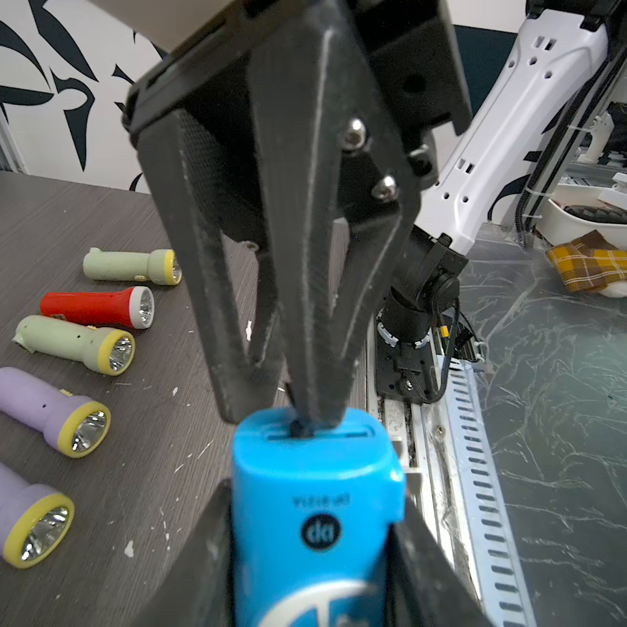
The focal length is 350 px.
How far are the fingers' ends from the white emblem? 2.7 centimeters away.
What move in the gripper's own frame would carry the fingertips to the blue flashlight? I'd say 0.2 centimeters right, 2.8 centimeters up and 1.8 centimeters back.
Relative to my fingertips, how far to the side is the round black badge? From here, 0.3 centimeters right.
